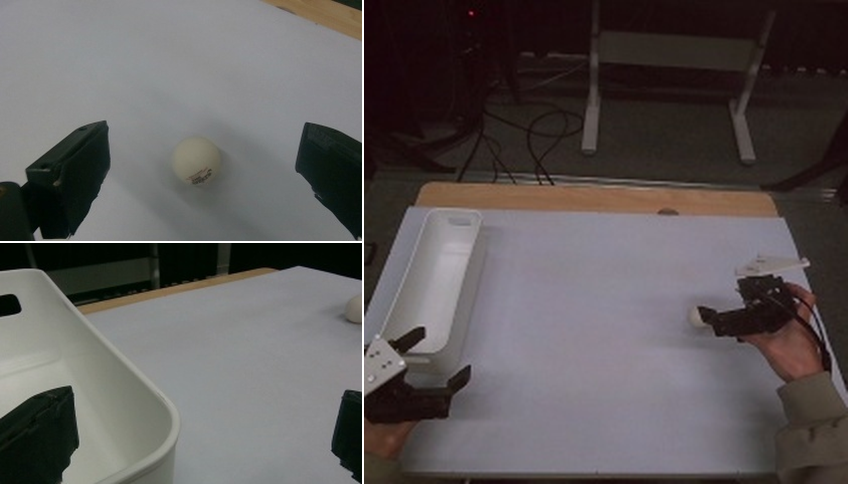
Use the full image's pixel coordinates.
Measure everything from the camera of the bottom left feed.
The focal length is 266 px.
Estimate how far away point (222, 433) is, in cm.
21.9
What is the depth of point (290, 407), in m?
0.24
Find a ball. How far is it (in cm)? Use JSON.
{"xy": [361, 308], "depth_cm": 37.3}
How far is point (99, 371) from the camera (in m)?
0.17
